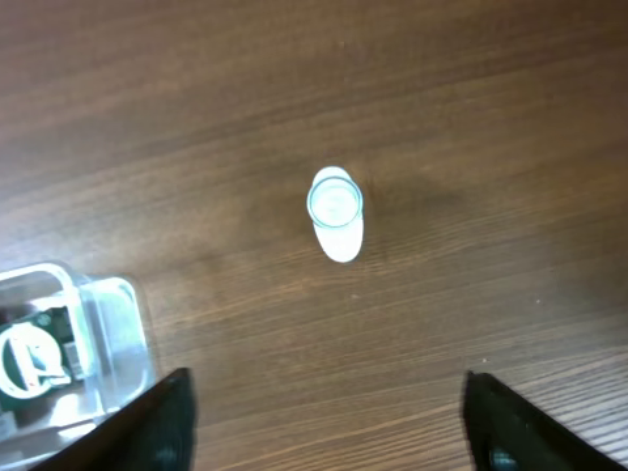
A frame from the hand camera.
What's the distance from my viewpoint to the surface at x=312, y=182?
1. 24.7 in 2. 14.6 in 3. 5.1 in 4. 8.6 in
2.

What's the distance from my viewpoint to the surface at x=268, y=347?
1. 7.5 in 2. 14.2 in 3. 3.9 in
2.

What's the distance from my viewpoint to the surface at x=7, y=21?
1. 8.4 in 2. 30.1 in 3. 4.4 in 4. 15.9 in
4.

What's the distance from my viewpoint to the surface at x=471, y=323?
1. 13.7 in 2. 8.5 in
1.

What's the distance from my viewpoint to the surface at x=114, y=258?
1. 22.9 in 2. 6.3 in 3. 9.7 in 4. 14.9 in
4.

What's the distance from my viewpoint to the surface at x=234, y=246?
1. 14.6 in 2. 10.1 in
1.

